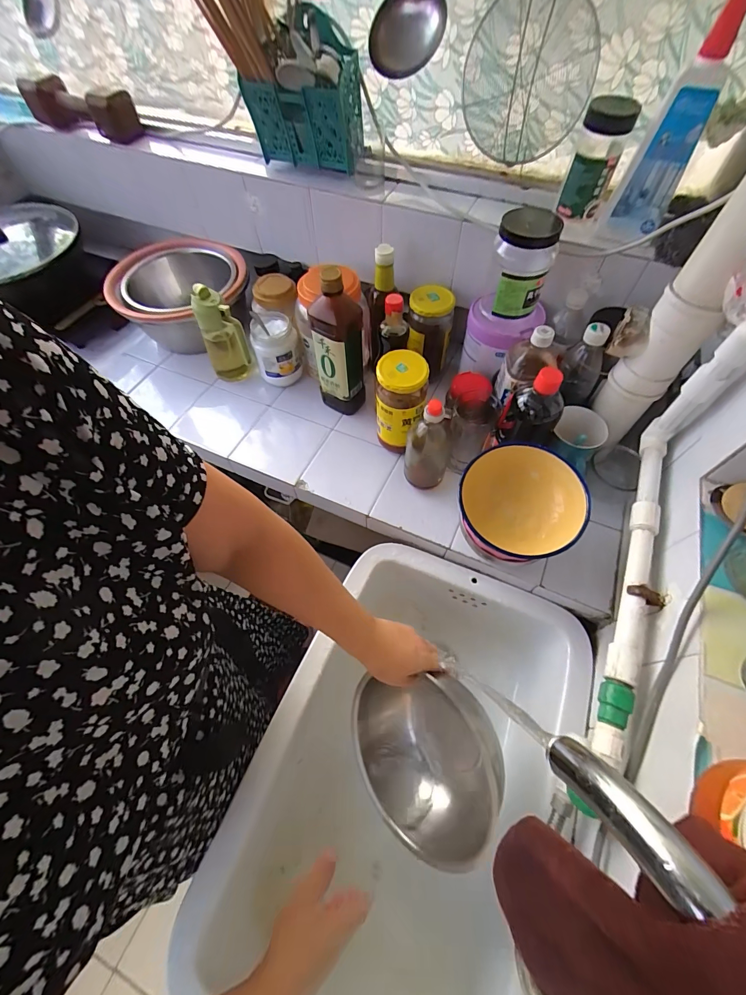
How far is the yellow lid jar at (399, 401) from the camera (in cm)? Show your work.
Edge pixels: (401, 350), (401, 453)
Actual span ≈ 18.4 cm
Span in pixels = 453 − 350 = 103 px
Focal length ≈ 380 px
Depth = focal length × actual span ÷ span in pixels = 380 × 18.4 ÷ 103 = 67.9 cm
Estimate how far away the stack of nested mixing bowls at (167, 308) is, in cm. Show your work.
Edge pixels: (103, 291), (246, 291)
Actual span ≈ 32.6 cm
Span in pixels = 246 − 103 = 143 px
Depth = focal length × actual span ÷ span in pixels = 380 × 32.6 ÷ 143 = 86.6 cm
